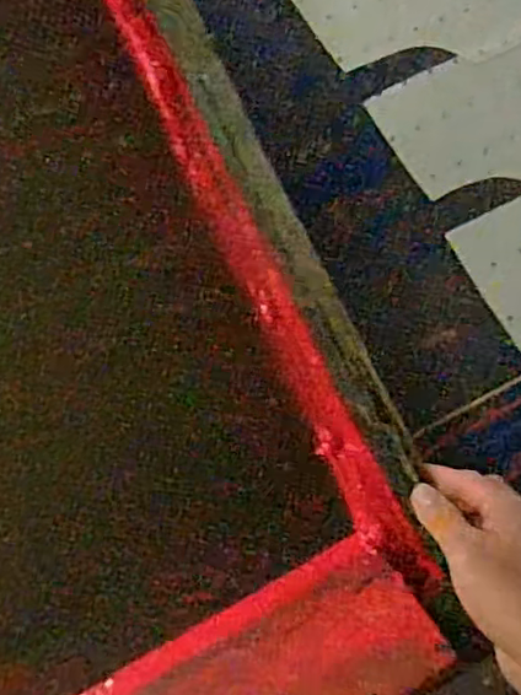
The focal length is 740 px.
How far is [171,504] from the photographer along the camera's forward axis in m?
0.59

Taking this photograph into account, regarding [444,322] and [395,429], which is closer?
[395,429]

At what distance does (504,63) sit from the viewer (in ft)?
2.32

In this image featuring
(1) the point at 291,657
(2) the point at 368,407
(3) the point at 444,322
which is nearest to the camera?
(1) the point at 291,657

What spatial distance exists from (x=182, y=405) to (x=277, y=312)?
4.28 inches

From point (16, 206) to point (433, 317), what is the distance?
0.36 metres

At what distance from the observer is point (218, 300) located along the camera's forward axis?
1.965 feet

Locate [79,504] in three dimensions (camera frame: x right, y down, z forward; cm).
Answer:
(-14.3, 12.2, 59.4)

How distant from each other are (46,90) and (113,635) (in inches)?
17.01

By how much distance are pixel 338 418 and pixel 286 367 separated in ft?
0.18

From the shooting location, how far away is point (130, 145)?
59.9cm

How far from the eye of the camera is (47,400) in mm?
602

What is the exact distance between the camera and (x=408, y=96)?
690 millimetres

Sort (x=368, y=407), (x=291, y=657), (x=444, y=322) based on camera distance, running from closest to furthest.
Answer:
1. (x=291, y=657)
2. (x=368, y=407)
3. (x=444, y=322)

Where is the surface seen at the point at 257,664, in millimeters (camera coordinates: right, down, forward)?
(-2, 207, 506)

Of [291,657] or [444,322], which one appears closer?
[291,657]

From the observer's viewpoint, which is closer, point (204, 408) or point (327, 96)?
point (204, 408)

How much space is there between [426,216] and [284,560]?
0.32 metres

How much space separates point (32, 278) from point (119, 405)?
0.13 m

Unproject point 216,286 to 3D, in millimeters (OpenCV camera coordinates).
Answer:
(-36, -50, 598)

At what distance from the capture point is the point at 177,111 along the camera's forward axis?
0.59 metres

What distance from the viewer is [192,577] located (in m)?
0.58

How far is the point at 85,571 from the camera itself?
582mm
